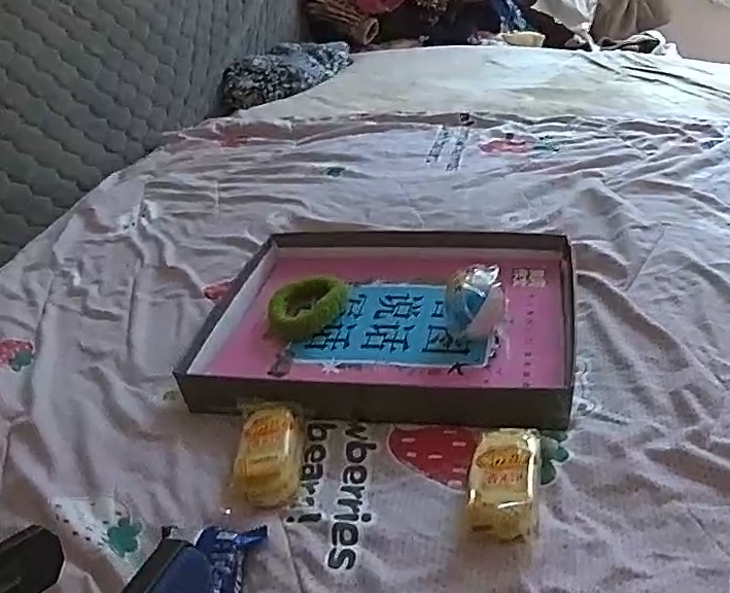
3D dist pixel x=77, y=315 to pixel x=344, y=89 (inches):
36
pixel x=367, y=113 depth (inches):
43
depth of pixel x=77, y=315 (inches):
25
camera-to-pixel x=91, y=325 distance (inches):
24
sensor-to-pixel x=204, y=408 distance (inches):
19
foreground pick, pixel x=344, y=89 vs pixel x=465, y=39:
pixel x=344, y=89
